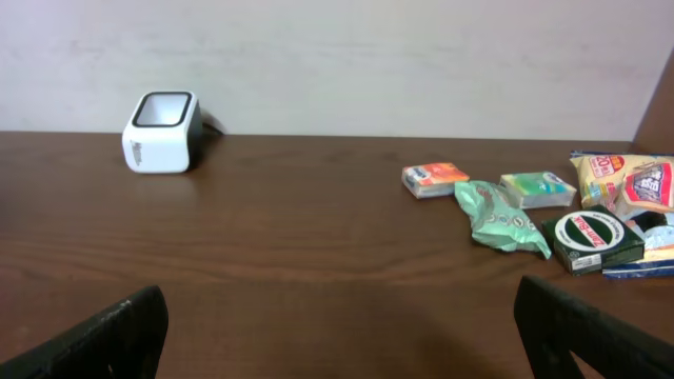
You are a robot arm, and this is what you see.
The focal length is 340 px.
**Distance from the end of the fingers to the green packet, please. Answer in mm. A rough figure will do. Format: JSON**
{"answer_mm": 309}

**Please tell me the depth of the round label at (588, 231) as seen from the camera. Answer in mm. A rough figure will do. Format: JSON**
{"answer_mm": 344}

**What's the horizontal offset of the round label at (588, 231) from the tool tip in this view? Answer in mm. A rough figure will do. Format: JSON Positive means left.**
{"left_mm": -257}

